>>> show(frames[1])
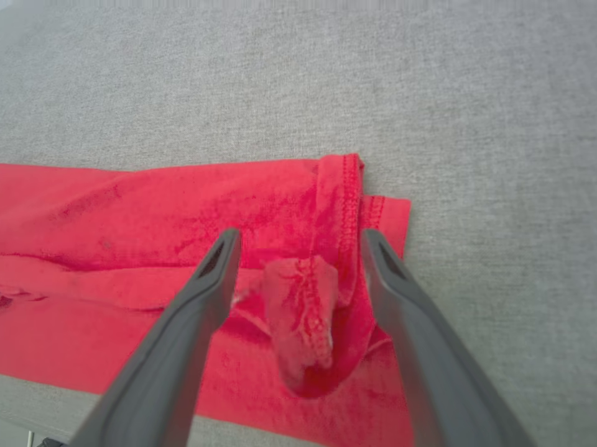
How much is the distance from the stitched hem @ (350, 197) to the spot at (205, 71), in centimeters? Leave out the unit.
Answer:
14.1
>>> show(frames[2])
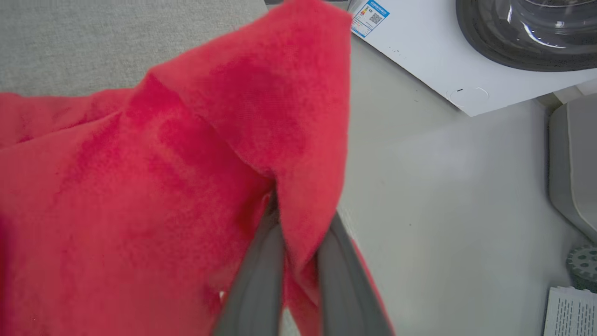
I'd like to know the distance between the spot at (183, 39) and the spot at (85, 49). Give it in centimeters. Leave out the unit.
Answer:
6.1
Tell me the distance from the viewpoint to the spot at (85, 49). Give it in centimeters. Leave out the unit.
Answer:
13.9
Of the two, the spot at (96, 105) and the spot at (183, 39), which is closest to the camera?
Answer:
spot at (96, 105)
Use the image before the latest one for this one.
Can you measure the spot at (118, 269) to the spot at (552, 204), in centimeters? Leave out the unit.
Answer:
21.7
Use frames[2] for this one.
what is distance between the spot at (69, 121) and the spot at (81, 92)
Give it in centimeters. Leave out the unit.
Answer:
1.9
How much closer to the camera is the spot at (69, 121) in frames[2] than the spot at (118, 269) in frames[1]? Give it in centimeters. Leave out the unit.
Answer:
3.9
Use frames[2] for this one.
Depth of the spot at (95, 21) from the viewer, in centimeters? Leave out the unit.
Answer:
14.4
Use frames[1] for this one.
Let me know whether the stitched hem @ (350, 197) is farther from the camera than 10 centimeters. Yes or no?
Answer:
yes
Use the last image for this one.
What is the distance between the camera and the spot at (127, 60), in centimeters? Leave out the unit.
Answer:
14.9
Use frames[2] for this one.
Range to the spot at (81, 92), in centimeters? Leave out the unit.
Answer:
13.4
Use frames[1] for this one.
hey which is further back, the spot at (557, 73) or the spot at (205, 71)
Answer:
spot at (205, 71)
